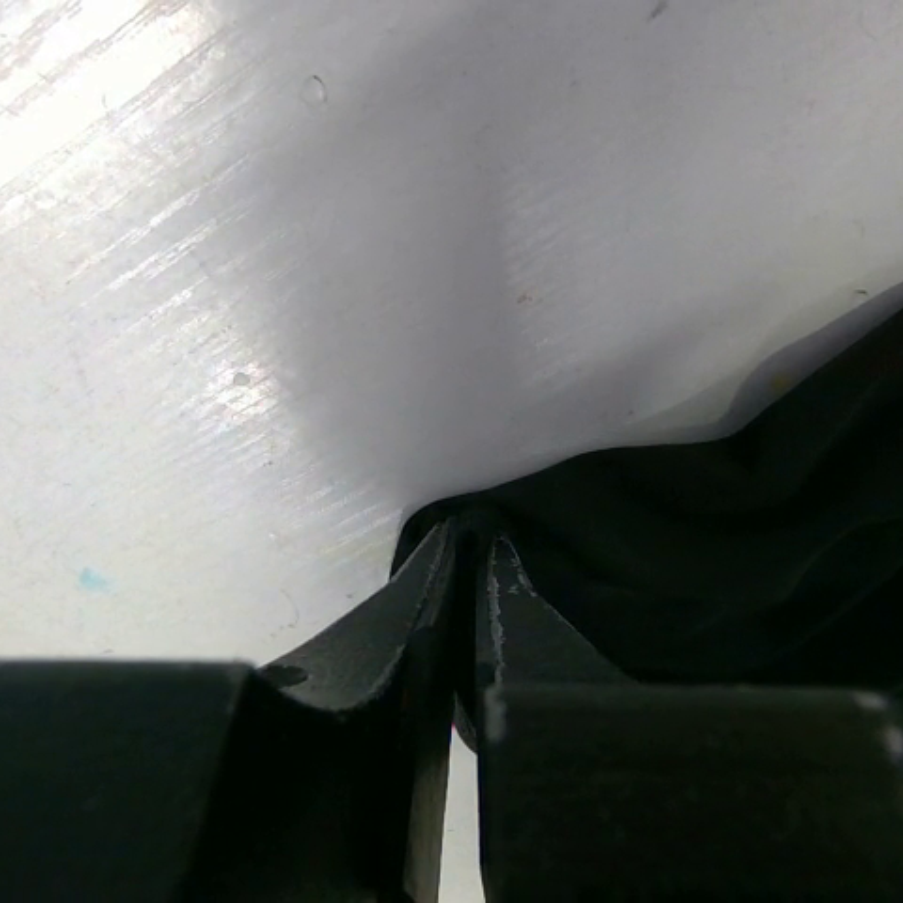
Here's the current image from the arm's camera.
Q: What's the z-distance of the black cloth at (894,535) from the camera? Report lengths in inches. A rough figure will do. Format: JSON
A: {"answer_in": 6}
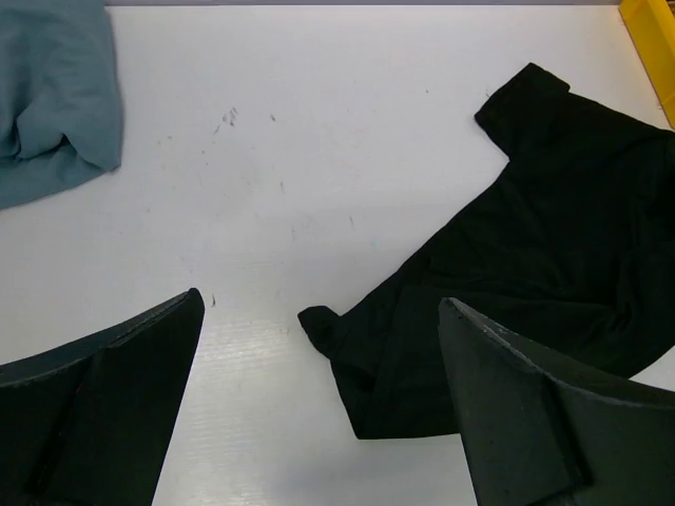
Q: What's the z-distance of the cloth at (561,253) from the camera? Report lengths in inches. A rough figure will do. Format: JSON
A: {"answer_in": 18}
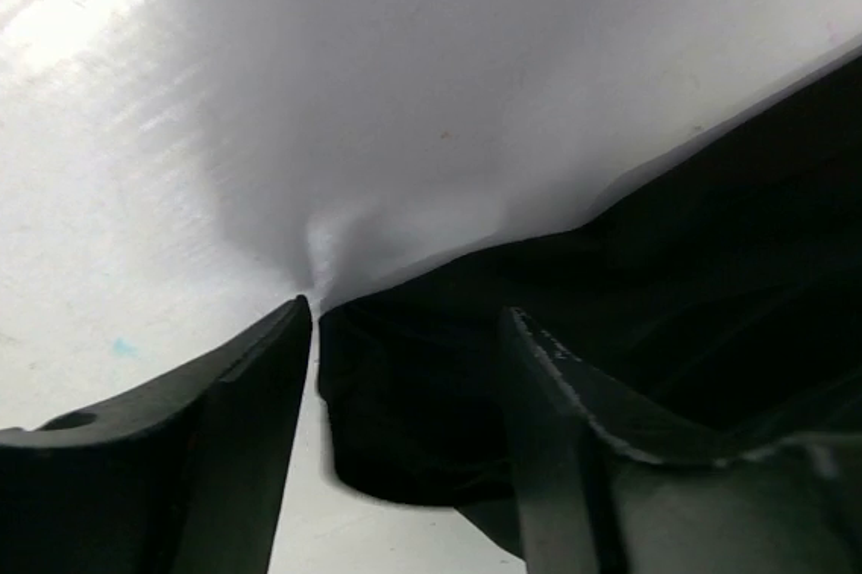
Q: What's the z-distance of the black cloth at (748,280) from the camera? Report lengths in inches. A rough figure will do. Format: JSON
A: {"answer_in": 7}
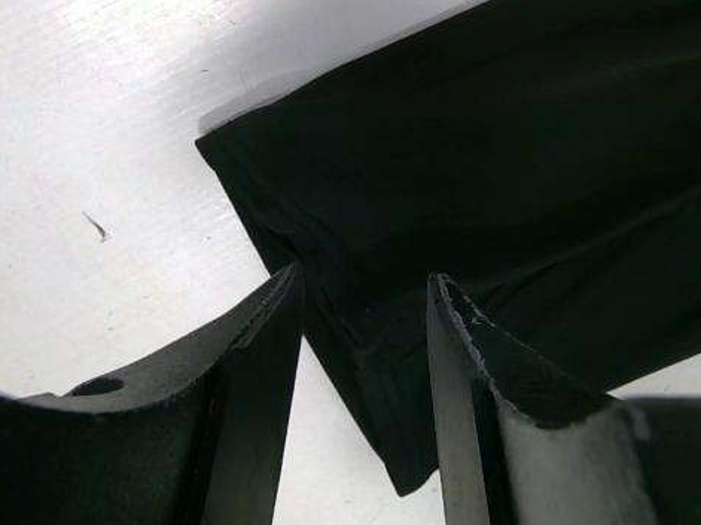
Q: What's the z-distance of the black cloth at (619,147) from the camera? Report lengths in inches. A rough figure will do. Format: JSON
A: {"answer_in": 10}
